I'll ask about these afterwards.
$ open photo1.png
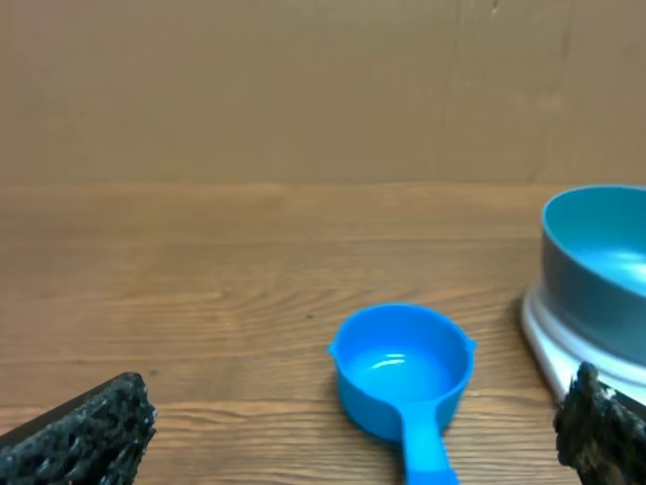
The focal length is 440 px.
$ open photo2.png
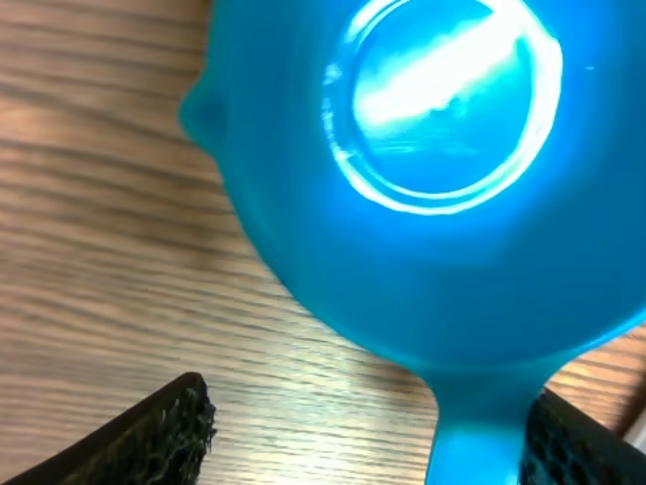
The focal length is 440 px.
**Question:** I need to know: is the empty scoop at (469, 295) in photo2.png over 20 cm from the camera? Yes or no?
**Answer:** No

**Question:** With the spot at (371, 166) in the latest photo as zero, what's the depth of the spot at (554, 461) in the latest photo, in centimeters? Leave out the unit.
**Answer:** -3.3

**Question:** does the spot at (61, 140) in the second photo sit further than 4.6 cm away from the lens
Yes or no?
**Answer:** Yes

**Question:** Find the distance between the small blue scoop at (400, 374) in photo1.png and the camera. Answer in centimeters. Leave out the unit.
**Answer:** 30.3

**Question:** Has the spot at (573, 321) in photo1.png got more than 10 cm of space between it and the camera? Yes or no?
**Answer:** Yes

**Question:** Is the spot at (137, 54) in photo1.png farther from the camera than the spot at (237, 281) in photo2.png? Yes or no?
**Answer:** Yes

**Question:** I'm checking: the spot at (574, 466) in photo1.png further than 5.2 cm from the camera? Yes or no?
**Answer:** Yes

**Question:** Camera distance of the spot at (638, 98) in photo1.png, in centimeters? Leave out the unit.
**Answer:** 55.3

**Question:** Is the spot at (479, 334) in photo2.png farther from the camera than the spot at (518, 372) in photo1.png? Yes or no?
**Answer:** No

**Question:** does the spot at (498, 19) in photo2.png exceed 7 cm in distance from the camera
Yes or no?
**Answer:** Yes

